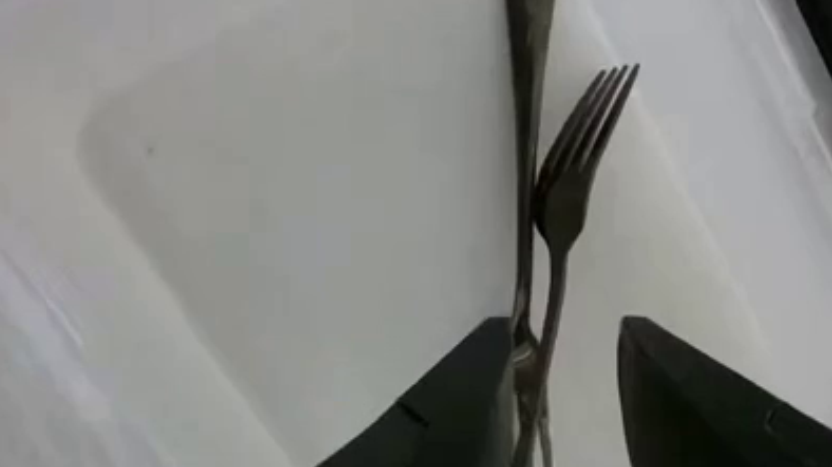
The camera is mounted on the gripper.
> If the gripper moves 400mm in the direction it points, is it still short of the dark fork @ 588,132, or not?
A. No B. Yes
A
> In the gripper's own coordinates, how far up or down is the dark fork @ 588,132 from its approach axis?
Up: 6mm.
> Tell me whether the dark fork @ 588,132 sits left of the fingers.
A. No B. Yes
A
